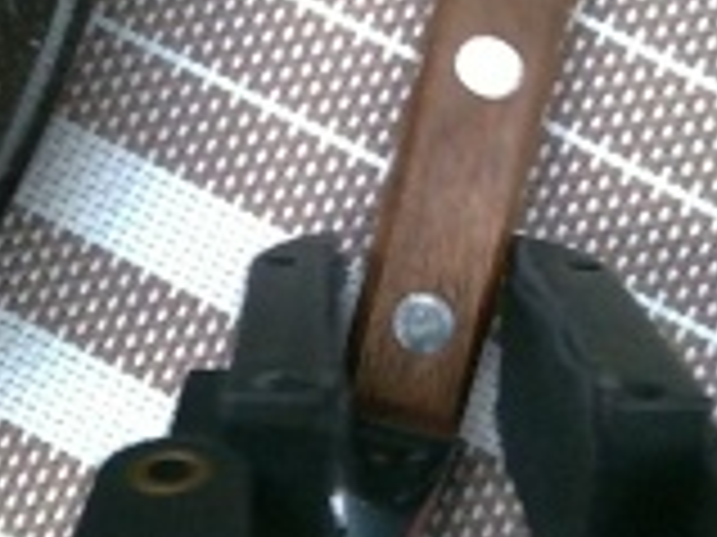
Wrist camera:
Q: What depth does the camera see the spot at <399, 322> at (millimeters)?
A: Close to 91 mm.
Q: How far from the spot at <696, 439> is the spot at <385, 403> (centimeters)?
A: They're about 3.0 cm apart.
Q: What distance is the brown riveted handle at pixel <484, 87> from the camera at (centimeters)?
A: Depth: 9.0 cm.
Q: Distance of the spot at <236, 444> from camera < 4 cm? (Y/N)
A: N
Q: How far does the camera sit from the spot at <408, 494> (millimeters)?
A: About 91 mm.
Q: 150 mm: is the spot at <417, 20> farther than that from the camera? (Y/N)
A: N
